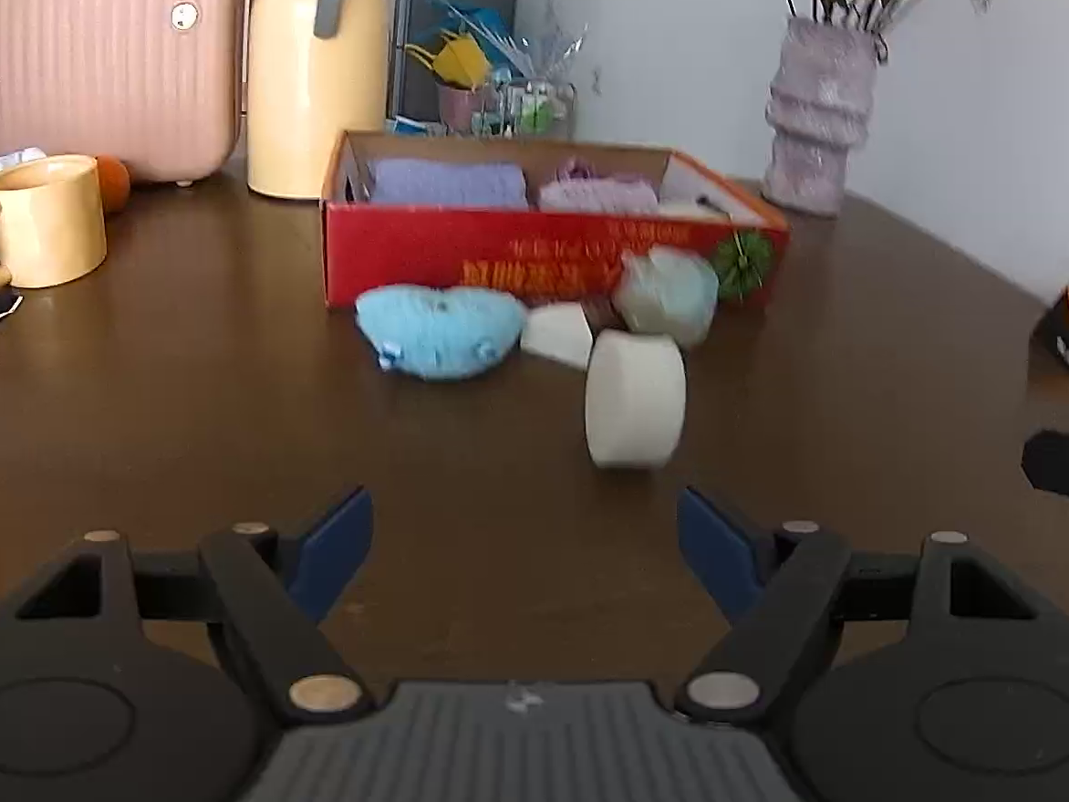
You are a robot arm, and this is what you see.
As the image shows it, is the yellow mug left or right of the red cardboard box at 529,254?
left
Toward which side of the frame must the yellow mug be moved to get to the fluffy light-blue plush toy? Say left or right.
right
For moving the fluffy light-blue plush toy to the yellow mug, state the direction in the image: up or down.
up
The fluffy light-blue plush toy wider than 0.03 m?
Yep.
